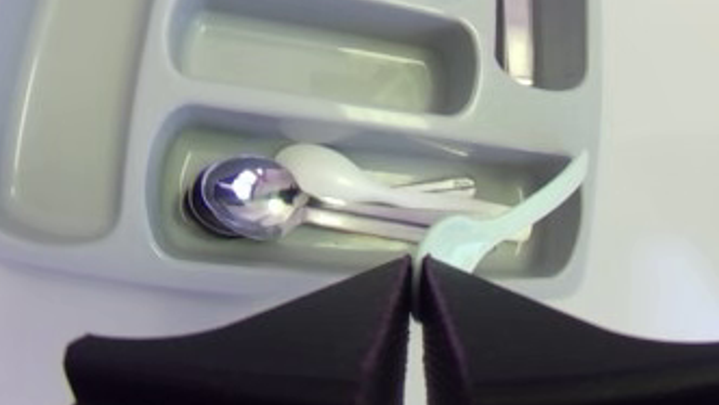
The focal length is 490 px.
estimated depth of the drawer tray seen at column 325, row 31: 8.1in
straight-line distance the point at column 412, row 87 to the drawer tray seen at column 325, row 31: 1.9in
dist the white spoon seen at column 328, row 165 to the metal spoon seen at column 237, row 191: 1.6in
